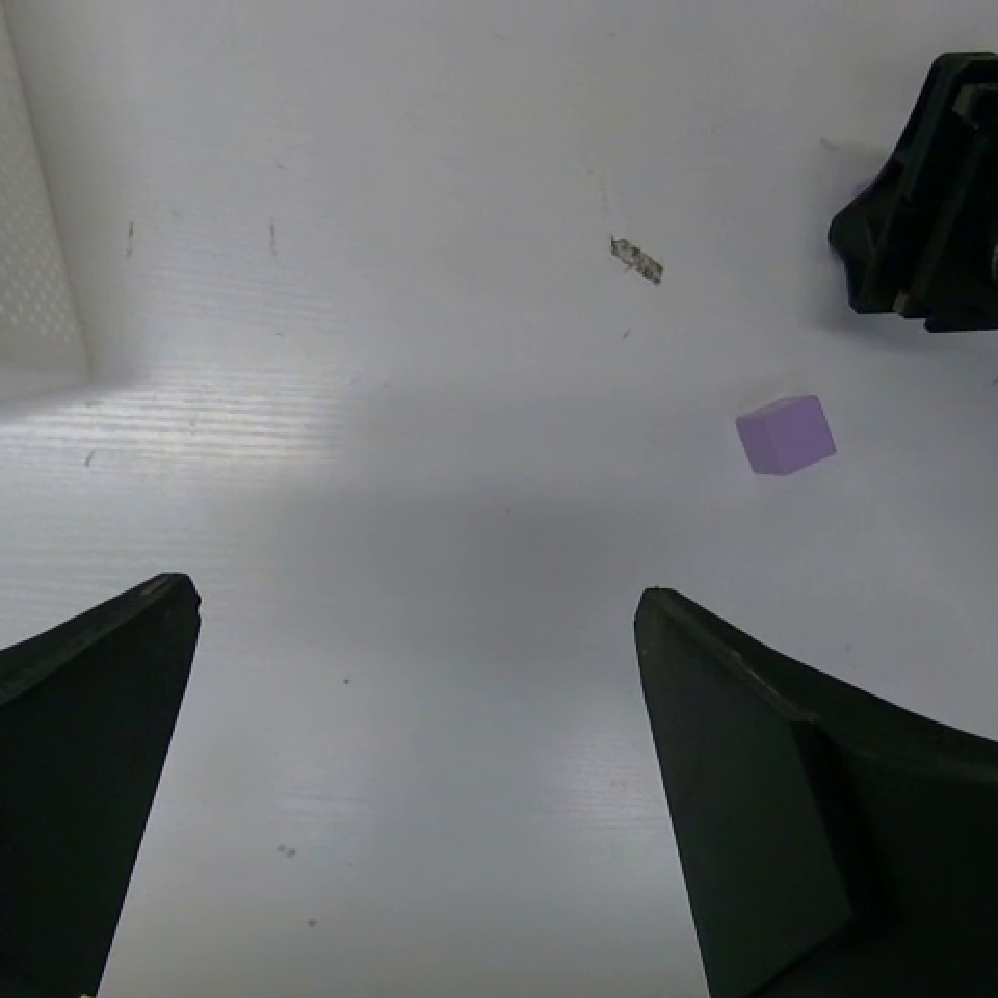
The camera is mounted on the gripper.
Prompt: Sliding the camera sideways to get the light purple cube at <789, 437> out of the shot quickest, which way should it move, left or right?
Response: Left.

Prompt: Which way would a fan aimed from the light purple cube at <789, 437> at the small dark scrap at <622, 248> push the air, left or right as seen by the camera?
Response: Left.

